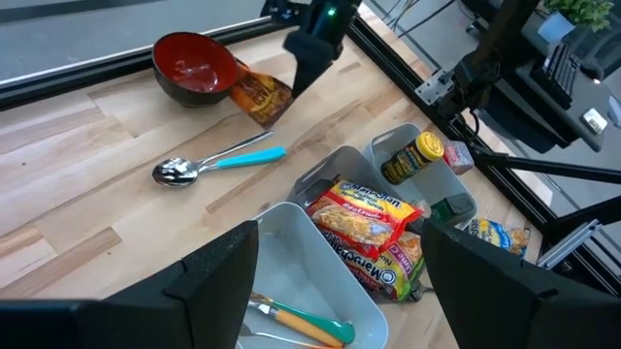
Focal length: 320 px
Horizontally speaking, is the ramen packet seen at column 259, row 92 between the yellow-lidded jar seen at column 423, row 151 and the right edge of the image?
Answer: no
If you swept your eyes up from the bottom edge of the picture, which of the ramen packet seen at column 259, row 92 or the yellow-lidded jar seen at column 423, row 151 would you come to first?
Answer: the yellow-lidded jar
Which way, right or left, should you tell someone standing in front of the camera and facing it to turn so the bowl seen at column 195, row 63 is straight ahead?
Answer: right
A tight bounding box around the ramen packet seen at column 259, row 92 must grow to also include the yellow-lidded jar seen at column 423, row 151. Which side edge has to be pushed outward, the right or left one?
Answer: right
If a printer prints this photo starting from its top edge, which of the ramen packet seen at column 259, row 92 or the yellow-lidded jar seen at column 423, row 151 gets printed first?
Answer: the ramen packet
